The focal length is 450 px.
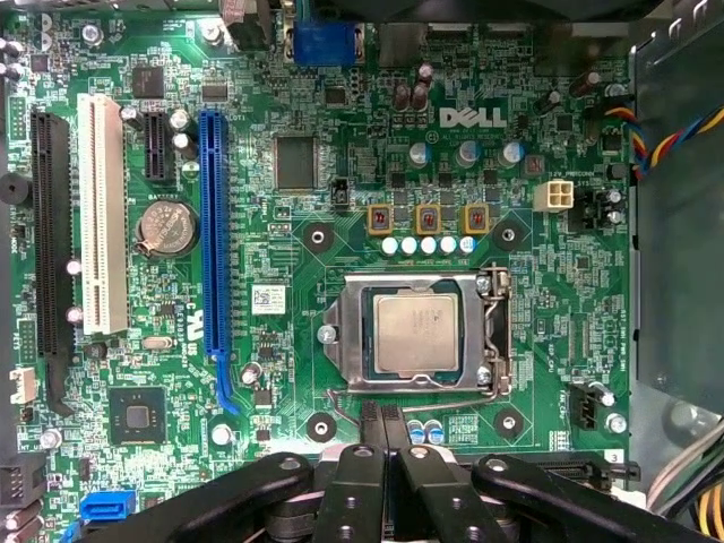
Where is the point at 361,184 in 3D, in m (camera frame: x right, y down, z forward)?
(0.001, -0.037, 0.176)

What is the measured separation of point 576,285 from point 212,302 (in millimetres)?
143

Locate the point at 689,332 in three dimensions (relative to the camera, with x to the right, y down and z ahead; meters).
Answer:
(0.120, 0.019, 0.162)

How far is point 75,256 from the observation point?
6.83 inches

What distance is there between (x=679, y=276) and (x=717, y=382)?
0.040 metres

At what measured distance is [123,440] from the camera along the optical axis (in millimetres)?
175

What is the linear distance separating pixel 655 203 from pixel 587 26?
0.075 m

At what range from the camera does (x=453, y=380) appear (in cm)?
17.5

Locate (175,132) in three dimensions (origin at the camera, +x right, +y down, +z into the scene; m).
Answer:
(-0.070, -0.056, 0.169)

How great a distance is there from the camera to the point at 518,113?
177mm

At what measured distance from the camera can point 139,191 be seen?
174mm

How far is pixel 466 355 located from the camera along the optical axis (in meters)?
0.175

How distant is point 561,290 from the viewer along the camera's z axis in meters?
0.180

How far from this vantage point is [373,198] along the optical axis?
0.177 metres

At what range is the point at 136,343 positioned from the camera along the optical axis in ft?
0.576

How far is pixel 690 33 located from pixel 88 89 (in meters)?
0.224

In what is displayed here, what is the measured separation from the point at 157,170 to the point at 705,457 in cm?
23.6

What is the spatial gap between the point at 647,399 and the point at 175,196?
214mm
